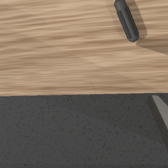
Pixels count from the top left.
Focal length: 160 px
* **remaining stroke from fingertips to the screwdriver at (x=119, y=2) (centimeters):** 8.7
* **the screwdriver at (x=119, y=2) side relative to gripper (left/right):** right
